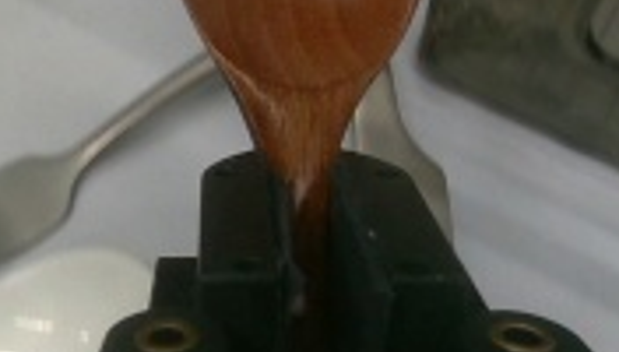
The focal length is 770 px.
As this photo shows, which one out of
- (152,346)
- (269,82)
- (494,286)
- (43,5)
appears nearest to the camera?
(152,346)

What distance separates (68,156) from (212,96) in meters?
0.04

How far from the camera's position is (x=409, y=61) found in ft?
0.69

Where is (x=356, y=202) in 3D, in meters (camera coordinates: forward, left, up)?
(0.091, -0.005, -0.003)

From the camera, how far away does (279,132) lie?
4.02 inches

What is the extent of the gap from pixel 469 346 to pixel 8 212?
138 mm

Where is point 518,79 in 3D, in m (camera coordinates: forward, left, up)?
(0.186, -0.048, 0.023)

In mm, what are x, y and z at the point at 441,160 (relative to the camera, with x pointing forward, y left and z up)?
(194, -32, 4)

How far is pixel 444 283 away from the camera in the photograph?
7.6 cm

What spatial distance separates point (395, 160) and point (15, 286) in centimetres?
9.2

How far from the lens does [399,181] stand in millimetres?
97

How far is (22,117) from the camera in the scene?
0.637 ft

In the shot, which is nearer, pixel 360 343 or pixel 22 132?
pixel 360 343

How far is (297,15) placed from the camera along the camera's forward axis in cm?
9.9

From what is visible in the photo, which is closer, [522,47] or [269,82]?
[269,82]

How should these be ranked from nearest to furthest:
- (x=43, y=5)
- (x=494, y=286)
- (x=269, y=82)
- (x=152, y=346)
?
(x=152, y=346)
(x=269, y=82)
(x=494, y=286)
(x=43, y=5)

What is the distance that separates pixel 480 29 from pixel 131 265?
95 millimetres

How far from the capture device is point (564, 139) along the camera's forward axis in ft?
0.64

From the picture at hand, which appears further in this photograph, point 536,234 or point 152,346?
point 536,234

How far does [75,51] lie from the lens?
0.21m

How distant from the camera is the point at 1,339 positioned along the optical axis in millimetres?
152

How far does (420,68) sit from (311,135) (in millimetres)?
112

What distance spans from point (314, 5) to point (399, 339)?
4.5cm
